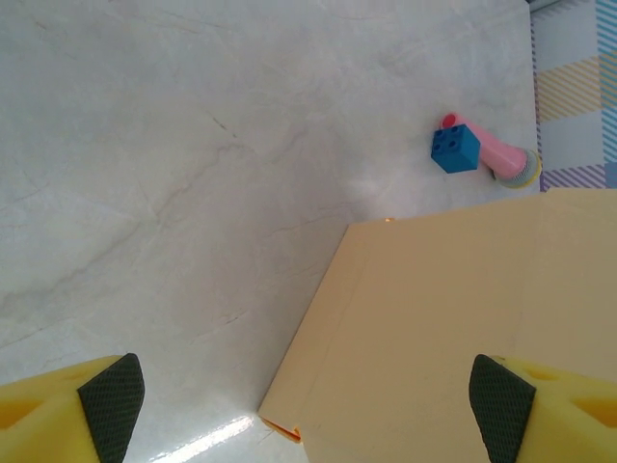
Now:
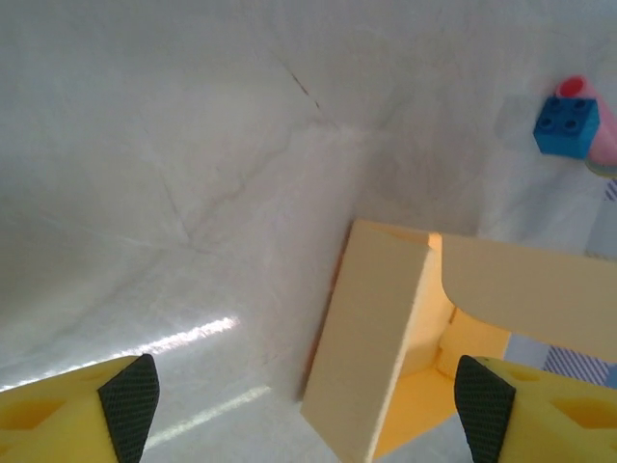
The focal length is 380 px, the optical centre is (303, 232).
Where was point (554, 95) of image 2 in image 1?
[439, 128]
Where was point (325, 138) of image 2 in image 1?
[244, 156]
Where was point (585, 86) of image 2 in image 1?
[458, 118]
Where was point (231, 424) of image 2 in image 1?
[207, 372]
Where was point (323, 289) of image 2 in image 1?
[266, 266]
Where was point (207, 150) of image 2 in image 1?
[163, 161]
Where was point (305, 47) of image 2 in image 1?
[219, 102]
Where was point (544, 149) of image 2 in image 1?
[447, 169]
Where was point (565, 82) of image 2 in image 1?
[444, 119]
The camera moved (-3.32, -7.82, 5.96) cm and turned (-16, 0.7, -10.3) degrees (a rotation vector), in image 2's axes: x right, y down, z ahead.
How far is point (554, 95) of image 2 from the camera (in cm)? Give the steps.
Match in image 1: (439, 128)
Lens distortion: small
Without the rotation = (439, 128) rotated by (16, -0.7, 10.3) degrees = (478, 33)
Parallax in x = 478 − 554 = -76 px
Pixels from centre = 478 − 303 = 175 px
Depth = (focal length × move right − pixels from centre × move ahead) ÷ parallax = (380 × (-3.32) − 175 × 5.96) ÷ (-76) = (-1261.6 − 1043) ÷ (-76) = -2304.6 ÷ (-76) = 30.3 cm
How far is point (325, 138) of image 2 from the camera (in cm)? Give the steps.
Match in image 1: (244, 156)
Lens distortion: small
Without the rotation = (244, 156) rotated by (16, -0.7, 10.3) degrees = (259, 25)
Parallax in y = 25 − 138 = -113 px
Pixels from centre = 25 − 232 = -207 px
Depth = (focal length × move down − pixels from centre × move ahead) ÷ parallax = (380 × (-7.82) − (-207) × 5.96) ÷ (-113) = (-2971.6 − (-1233.72)) ÷ (-113) = -1737.88 ÷ (-113) = 15.4 cm
